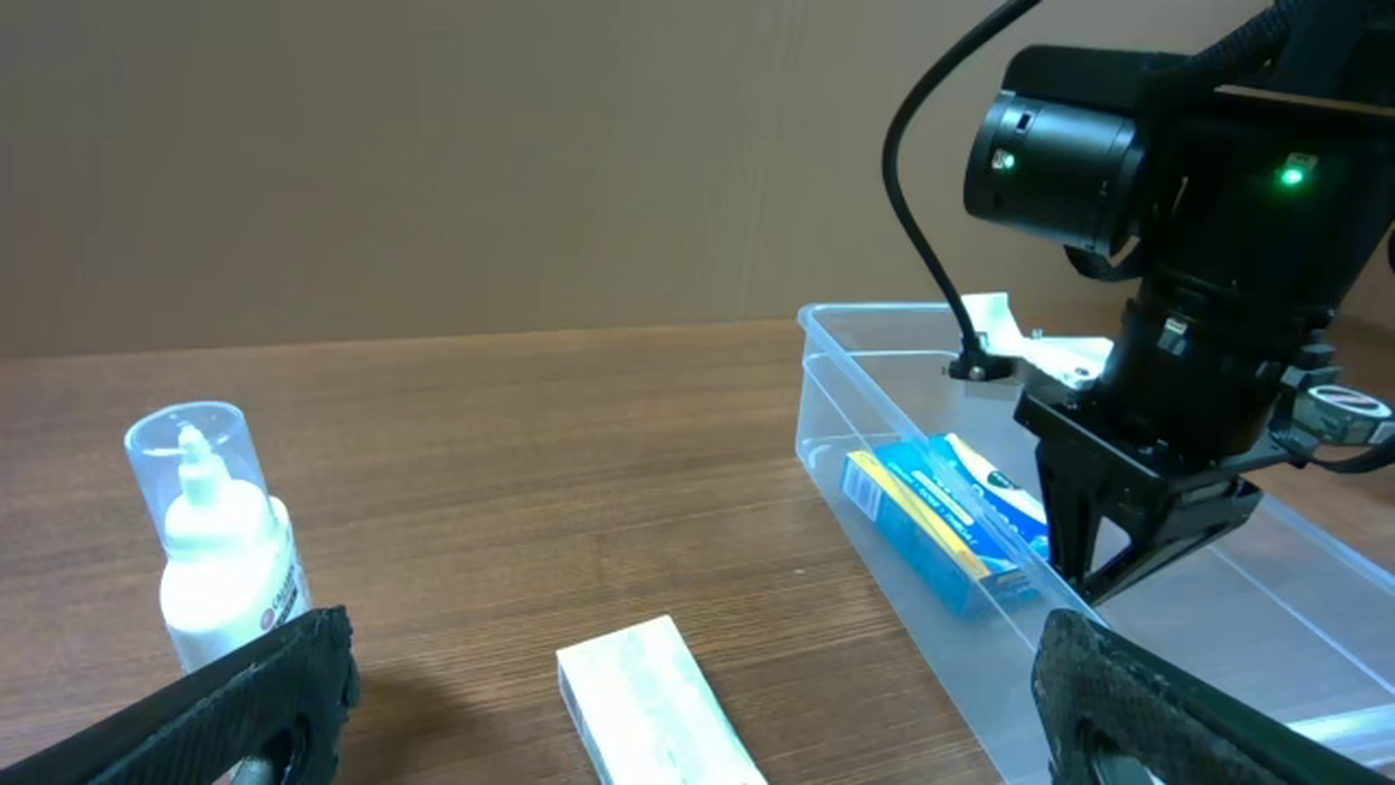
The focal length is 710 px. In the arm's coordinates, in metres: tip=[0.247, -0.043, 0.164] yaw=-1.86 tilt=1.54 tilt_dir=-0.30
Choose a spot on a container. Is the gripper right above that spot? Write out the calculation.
Container: pixel (1267, 613)
Spot straight below the gripper: below the picture
Gap right in the picture ≈ 0.248 m
Gap up in the picture ≈ 0.147 m
Picture right, in the arm's axes = (cos(yaw), sin(yaw)) = (cos(-1.86), sin(-1.86)) = (-0.285, -0.958)
Picture up, in the arm's axes = (-sin(yaw), cos(yaw)) = (0.958, -0.285)
Move = gap right × picture right + gap up × picture up = 0.248 × (-0.285, -0.958) + 0.147 × (0.958, -0.285) = (0.070, -0.279) m
Target = tip + move = (0.247, -0.043) + (0.070, -0.279) = (0.317, -0.322) m
Distance to move = √(0.070² + (-0.279)²) = 0.288 m
Lined up (within 0.02 m)? 0.288 ≥ 0.02, so no
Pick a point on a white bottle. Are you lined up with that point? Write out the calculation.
White bottle: pixel (234, 589)
Spot straight below the gripper: below the picture
Gap right in the picture ≈ -0.131 m
Gap up in the picture ≈ 0.089 m
Picture right, in the arm's axes = (cos(yaw), sin(yaw)) = (cos(-1.86), sin(-1.86)) = (-0.285, -0.958)
Picture up, in the arm's axes = (-sin(yaw), cos(yaw)) = (0.958, -0.285)
Move = gap right × picture right + gap up × picture up = -0.131 × (-0.285, -0.958) + 0.089 × (0.958, -0.285) = (0.123, 0.100) m
Target = tip + move = (0.247, -0.043) + (0.123, 0.100) = (0.370, 0.057) m
Distance to move = √(0.123² + 0.100²) = 0.159 m
Lined up (within 0.02 m)? 0.159 ≥ 0.02, so no
